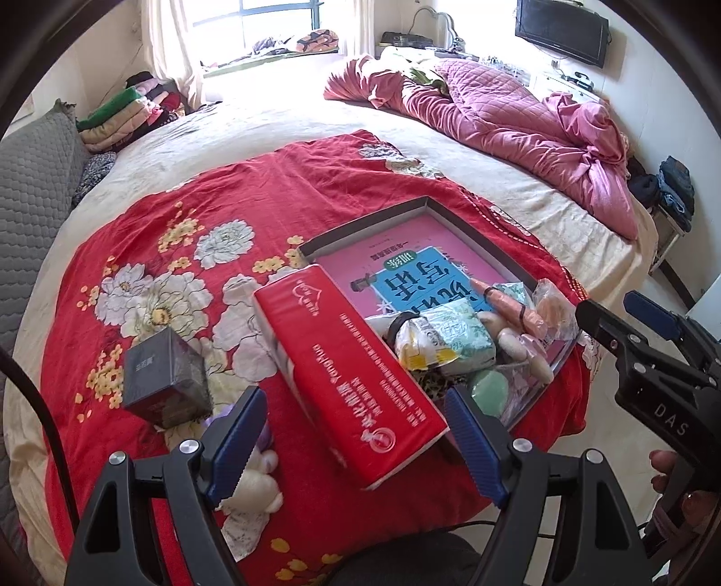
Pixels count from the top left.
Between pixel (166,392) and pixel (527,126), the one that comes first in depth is pixel (166,392).
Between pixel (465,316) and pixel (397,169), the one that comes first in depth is pixel (465,316).
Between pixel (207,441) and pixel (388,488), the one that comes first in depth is pixel (207,441).
